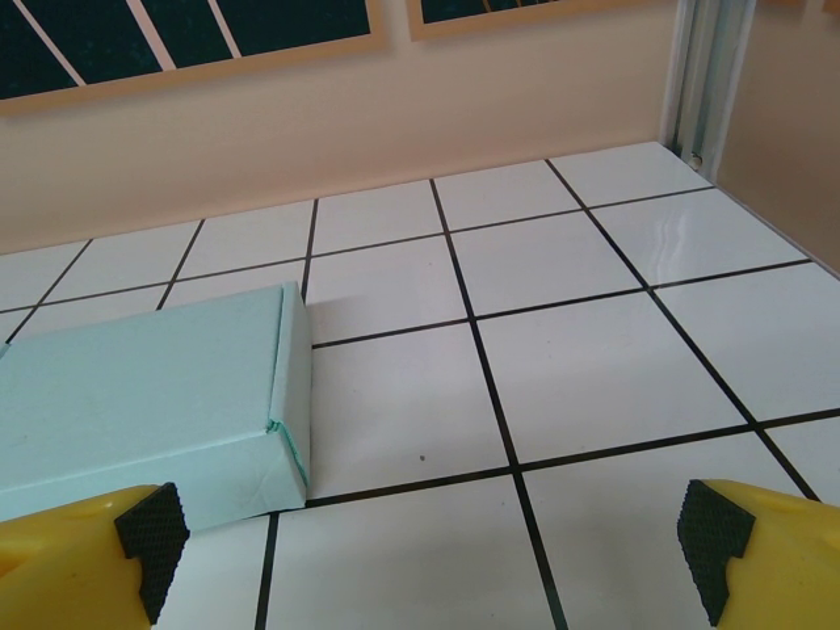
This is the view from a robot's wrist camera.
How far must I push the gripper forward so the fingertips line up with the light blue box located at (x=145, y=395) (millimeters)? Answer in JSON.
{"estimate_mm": 109}

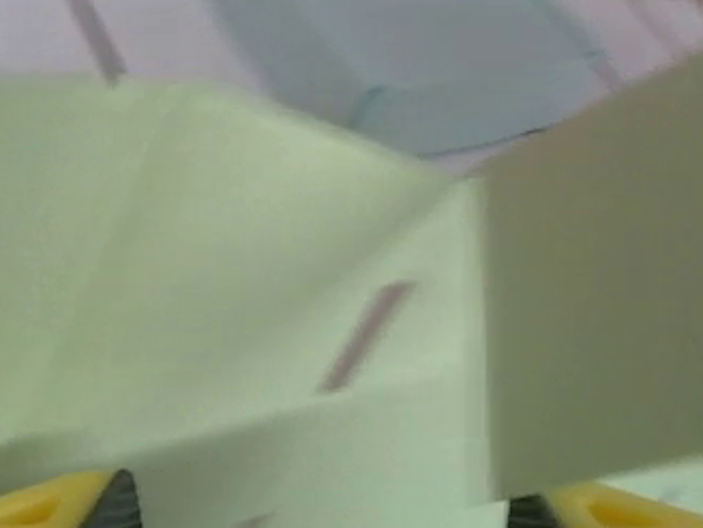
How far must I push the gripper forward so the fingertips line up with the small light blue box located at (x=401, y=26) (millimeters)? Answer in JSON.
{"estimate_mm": 258}

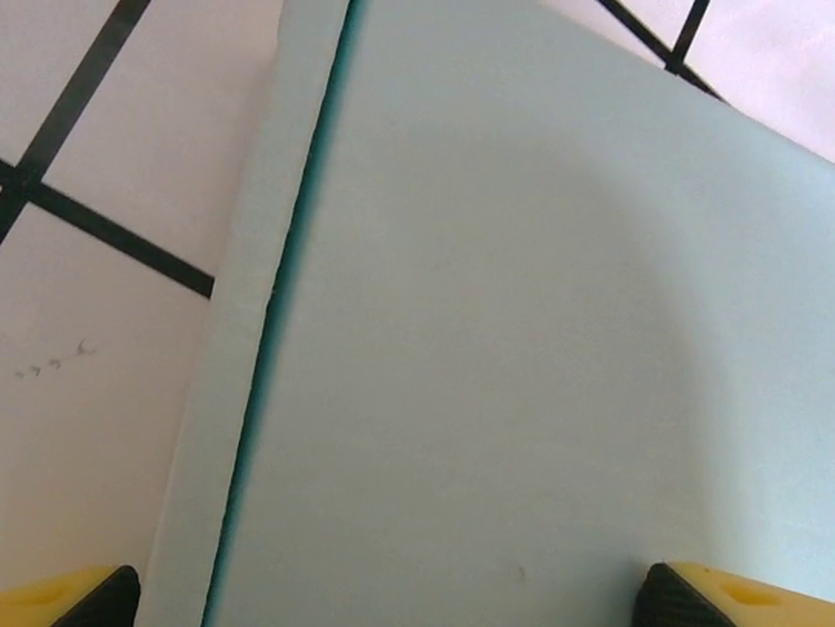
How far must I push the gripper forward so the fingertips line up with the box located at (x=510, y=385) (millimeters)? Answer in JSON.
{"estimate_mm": 8}

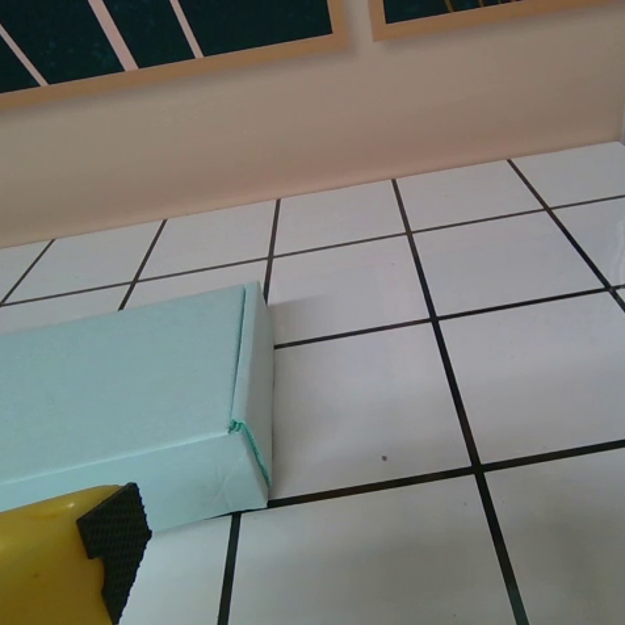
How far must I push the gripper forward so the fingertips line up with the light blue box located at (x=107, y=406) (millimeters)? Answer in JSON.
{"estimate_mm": 103}

